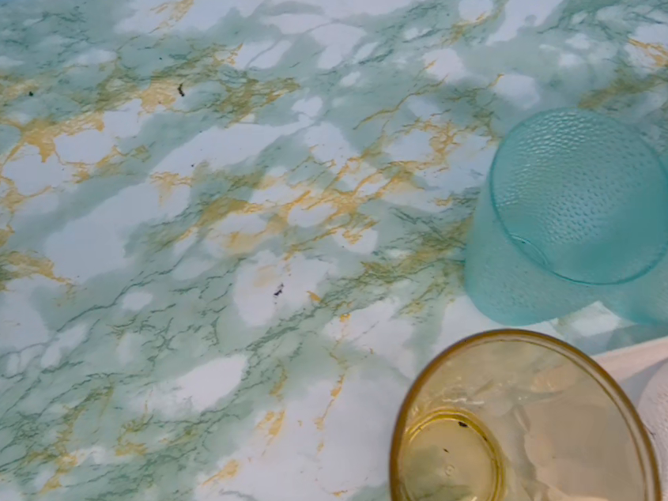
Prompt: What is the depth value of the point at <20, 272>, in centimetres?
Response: 33.6 cm

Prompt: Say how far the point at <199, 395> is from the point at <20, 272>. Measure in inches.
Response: 5.3 in

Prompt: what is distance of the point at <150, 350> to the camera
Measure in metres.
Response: 0.318 m

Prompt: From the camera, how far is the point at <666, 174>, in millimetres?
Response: 226 mm

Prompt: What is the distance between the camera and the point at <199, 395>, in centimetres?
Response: 30.9 cm

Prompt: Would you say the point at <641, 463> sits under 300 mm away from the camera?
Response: Yes

